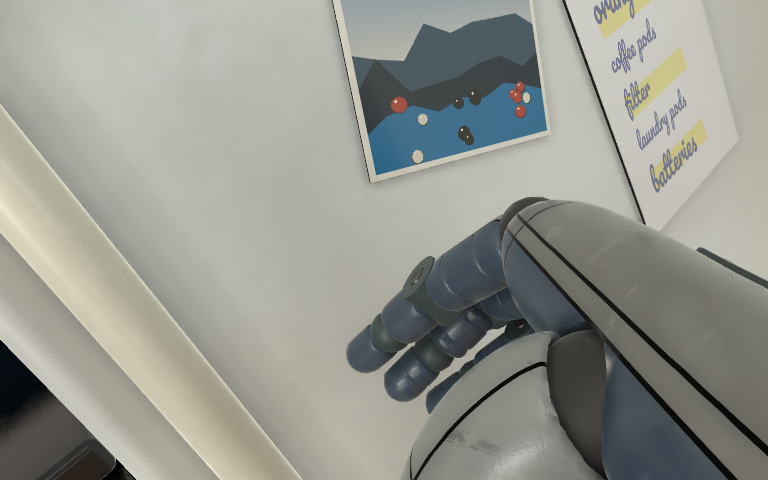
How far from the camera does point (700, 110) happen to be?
445 millimetres

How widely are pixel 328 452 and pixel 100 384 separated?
117 mm

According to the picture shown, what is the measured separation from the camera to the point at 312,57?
0.27 meters

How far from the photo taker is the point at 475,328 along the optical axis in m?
0.18

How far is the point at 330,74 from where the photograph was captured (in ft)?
0.89

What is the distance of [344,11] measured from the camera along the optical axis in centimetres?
27.0

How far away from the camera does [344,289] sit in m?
0.28

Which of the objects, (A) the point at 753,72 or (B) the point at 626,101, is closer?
(B) the point at 626,101

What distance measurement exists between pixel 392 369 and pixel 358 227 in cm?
10.9

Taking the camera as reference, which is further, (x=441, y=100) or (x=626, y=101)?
(x=626, y=101)

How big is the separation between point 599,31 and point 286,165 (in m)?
0.24

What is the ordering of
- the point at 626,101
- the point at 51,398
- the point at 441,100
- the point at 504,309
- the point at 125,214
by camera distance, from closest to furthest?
the point at 504,309 < the point at 125,214 < the point at 441,100 < the point at 626,101 < the point at 51,398

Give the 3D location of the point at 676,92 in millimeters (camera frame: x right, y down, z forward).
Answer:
(226, -114, 425)

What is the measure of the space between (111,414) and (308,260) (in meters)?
0.11

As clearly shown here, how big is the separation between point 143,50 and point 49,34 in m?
0.03

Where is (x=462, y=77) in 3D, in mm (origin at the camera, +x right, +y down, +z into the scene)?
(45, -92, 312)

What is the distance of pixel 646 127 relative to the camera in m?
0.41

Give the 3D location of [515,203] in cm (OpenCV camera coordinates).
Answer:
(3.2, -0.9, 13.5)

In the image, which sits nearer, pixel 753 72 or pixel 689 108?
pixel 689 108

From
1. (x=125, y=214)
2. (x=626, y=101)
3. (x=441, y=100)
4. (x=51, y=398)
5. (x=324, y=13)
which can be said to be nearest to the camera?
(x=125, y=214)

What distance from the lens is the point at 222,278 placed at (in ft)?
0.82

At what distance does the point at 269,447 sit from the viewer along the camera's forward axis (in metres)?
0.21

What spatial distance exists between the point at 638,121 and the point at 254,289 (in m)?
0.31
